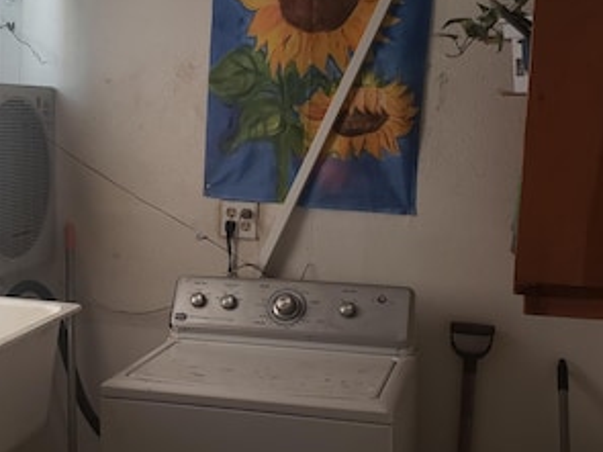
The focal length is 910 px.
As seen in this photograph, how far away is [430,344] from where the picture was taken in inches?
107

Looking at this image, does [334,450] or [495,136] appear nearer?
[334,450]

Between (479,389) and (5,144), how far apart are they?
1.53m

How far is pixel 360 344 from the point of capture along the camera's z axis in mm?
2447

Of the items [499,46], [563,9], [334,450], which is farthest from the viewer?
[499,46]

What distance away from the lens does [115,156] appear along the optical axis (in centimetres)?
286

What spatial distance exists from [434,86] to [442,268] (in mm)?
518

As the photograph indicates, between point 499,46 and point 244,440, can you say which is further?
point 499,46

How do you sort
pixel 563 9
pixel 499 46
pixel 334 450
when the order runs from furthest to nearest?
pixel 499 46, pixel 334 450, pixel 563 9

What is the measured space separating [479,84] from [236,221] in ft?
2.60

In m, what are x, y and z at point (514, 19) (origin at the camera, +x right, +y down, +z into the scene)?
(0.44, -0.44, 2.03)

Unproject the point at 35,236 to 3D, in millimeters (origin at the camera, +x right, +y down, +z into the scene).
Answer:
(-816, 32, 2736)

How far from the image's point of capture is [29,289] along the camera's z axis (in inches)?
108

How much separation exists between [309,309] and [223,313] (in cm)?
24

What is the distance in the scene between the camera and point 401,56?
105 inches

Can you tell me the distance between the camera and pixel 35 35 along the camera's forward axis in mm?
2885

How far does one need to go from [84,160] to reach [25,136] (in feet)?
0.88

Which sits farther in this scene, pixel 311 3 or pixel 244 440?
pixel 311 3

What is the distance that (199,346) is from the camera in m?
2.46

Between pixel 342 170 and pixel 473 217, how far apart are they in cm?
39

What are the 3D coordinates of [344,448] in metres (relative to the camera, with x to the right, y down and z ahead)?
(0.09, 0.46, 1.92)

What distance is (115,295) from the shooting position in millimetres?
2887

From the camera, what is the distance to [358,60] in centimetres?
266
